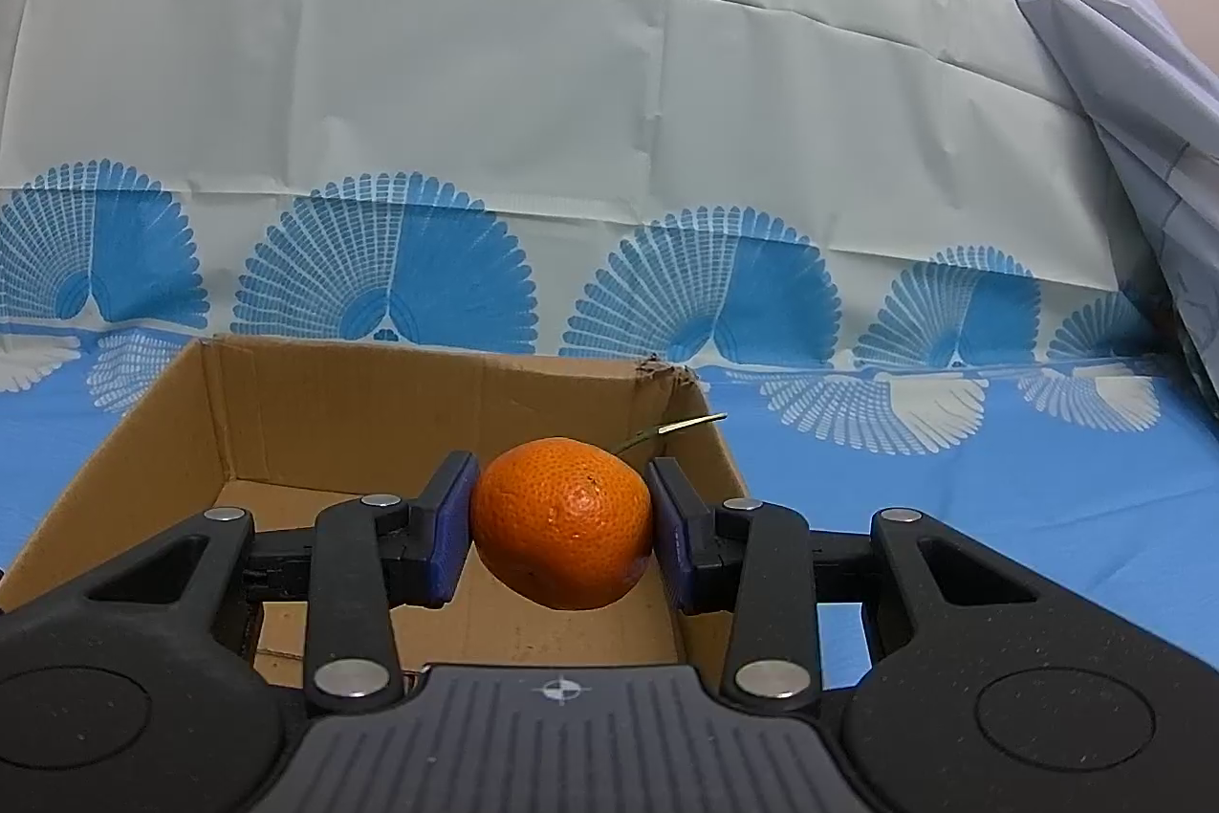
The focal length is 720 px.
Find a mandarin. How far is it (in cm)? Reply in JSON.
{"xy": [557, 509], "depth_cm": 10.9}
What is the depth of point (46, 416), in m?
0.48
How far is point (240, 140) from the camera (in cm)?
58.0
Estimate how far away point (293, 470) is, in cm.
41.7
